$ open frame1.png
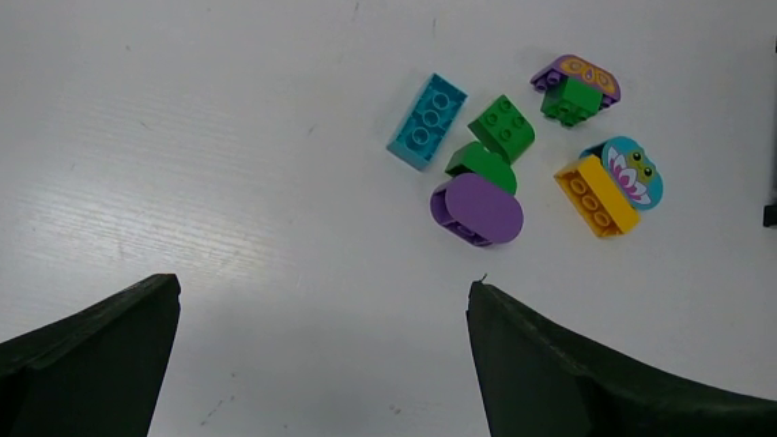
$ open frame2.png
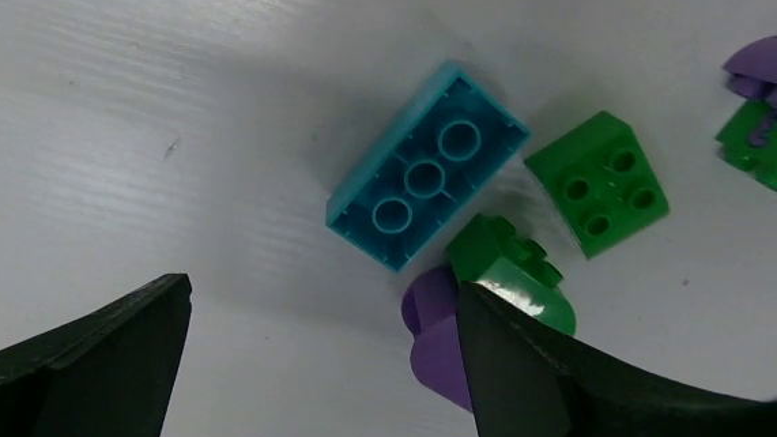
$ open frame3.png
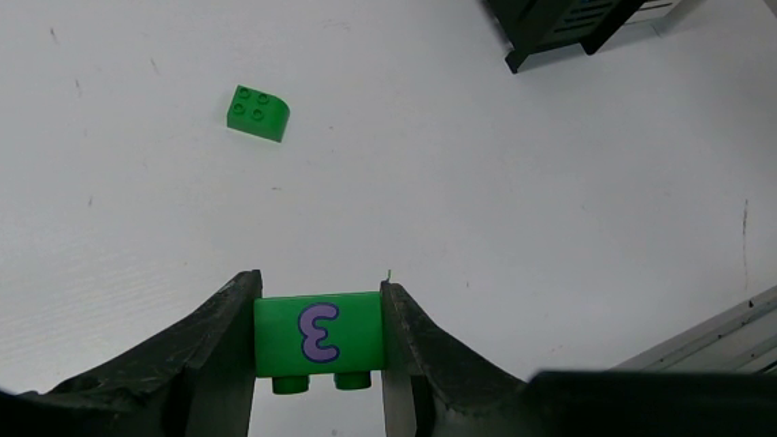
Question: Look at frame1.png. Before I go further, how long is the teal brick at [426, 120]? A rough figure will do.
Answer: 69 mm

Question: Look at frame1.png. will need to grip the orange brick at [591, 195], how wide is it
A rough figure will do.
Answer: 36 mm

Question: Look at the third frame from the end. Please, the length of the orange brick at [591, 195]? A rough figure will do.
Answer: 66 mm

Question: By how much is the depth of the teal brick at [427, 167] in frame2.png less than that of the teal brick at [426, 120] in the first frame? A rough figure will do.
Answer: 228 mm

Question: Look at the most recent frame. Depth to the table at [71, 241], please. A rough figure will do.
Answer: 393 mm

